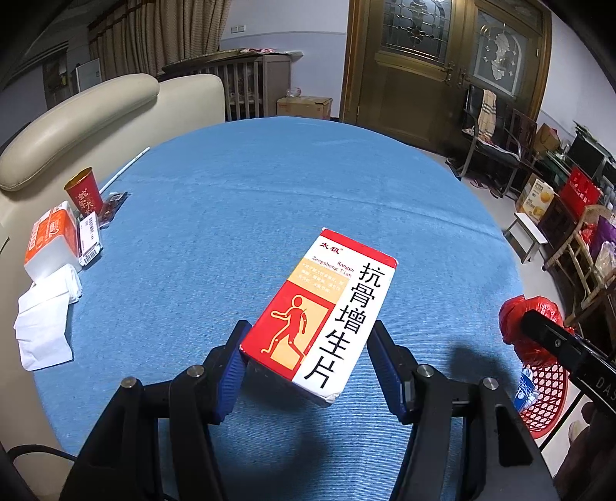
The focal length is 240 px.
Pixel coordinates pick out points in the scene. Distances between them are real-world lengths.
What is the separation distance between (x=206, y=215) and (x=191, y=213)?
0.026m

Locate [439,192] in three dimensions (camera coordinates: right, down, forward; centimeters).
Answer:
(24.0, -13.1, 36.8)

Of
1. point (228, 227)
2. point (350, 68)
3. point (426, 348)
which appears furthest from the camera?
point (350, 68)

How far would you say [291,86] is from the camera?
198.9 cm

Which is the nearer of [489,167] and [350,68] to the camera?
[350,68]

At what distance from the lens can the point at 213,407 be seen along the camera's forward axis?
0.060m

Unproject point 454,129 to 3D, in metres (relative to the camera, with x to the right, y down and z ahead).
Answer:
(1.605, -1.465, 1.884)

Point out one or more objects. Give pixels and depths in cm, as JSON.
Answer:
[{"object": "blue bench", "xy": [270, 185], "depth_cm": 34.5}]

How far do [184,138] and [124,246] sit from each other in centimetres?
41.9

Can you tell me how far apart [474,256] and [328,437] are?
0.286 meters

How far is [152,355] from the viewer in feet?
0.559

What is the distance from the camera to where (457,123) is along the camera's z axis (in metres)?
1.819

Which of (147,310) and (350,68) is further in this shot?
(350,68)

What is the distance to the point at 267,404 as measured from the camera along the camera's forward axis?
0.156m

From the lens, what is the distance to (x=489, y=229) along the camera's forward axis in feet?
1.027

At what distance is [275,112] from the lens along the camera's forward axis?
1858 mm

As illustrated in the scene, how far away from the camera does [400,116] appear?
2012 millimetres

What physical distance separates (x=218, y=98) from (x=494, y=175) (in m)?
2.736
